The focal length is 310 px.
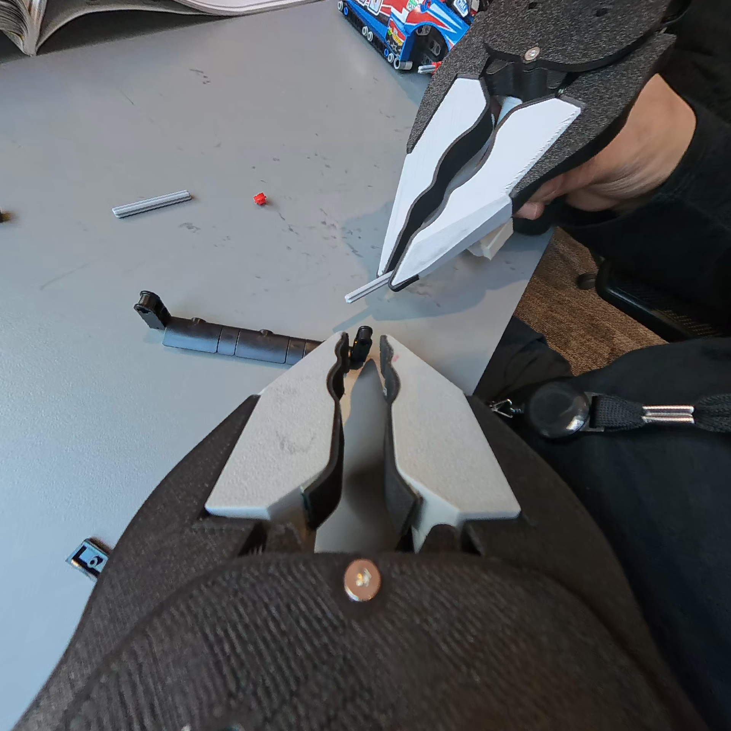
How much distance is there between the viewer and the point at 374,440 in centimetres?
15.2

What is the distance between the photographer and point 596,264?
4.270 feet

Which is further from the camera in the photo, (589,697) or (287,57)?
(287,57)

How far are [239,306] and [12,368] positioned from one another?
9.4cm

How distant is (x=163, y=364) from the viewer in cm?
14.3

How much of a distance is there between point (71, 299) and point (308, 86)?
0.765 feet

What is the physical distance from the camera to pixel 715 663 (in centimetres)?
10.1

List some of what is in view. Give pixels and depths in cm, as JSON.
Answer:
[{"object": "grey table", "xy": [237, 138], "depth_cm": 20.6}, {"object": "long black bar", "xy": [229, 340], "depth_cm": 14.8}]

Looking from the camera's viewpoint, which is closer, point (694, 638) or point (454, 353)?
point (694, 638)

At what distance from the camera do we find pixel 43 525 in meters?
0.113

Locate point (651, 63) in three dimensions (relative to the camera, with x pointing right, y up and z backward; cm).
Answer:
(10.7, 11.3, -11.5)

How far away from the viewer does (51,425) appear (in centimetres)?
12.5

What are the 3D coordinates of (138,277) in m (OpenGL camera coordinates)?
(-0.115, 0.045, -0.156)

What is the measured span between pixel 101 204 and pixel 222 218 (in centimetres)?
6.1

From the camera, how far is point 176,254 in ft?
0.542

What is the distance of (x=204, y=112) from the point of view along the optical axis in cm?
20.8

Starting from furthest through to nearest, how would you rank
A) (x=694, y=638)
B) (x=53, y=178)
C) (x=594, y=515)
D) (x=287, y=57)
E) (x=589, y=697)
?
(x=287, y=57), (x=53, y=178), (x=594, y=515), (x=694, y=638), (x=589, y=697)

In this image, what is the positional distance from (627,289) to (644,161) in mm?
149
